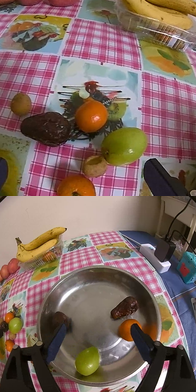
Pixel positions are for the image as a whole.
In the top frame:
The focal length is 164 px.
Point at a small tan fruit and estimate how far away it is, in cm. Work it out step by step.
Position in the image: (94, 165)
Endpoints: (82, 171), (106, 161)
Apparent span = √((106 − 82)² + (171 − 161)²) = 26 px
True span ≈ 2.6 cm
Distance from the camera = focal length × true span ÷ apparent span = 164 × 2.6 ÷ 26 = 16.4 cm
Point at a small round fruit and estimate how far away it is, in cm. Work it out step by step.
Position in the image: (20, 104)
Endpoints: (17, 115), (26, 93)
Apparent span = √((26 − 17)² + (115 − 93)²) = 24 px
True span ≈ 2.7 cm
Distance from the camera = focal length × true span ÷ apparent span = 164 × 2.7 ÷ 24 = 18.4 cm
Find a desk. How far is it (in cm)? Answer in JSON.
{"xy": [7, 77], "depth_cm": 21.8}
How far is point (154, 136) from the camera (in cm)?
19.0
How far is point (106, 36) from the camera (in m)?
0.264
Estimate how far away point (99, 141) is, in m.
0.185
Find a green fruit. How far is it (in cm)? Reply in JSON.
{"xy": [124, 146], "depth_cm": 14.9}
